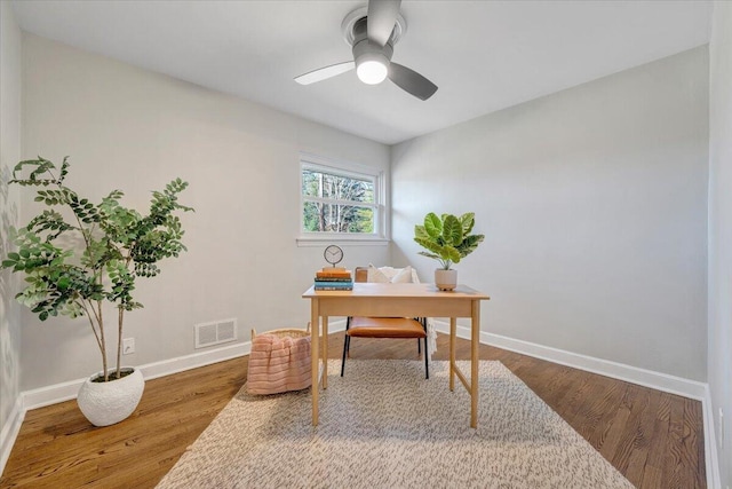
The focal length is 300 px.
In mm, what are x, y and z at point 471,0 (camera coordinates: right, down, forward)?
(579, -1334, 1662)

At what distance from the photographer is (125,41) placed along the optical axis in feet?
6.57

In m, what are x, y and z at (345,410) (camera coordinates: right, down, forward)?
(-0.12, 1.01, 1.85)

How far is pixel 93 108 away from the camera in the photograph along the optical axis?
2121 mm

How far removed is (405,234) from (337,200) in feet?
3.24

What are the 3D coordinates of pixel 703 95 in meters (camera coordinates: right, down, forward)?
(2.24, -0.99, 2.02)

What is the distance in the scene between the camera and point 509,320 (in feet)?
9.80

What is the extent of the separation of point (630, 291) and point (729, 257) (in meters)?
1.44

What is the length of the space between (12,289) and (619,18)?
3803 mm

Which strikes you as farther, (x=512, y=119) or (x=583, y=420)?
(x=512, y=119)

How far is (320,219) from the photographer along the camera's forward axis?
3.53m

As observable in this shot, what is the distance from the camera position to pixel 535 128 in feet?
9.27

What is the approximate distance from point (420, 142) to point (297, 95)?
5.53 ft

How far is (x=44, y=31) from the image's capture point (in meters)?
1.90

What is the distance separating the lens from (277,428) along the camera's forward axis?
167cm

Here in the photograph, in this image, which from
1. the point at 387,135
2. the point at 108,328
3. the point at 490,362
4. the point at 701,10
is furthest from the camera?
the point at 387,135

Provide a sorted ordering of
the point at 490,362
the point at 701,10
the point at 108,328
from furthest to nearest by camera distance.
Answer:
the point at 490,362 → the point at 108,328 → the point at 701,10

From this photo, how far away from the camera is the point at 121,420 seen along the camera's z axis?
5.72 ft

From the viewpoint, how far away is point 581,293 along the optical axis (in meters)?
2.54

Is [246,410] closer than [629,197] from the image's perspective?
Yes

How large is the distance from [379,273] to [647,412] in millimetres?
1940

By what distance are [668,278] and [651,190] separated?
64 cm
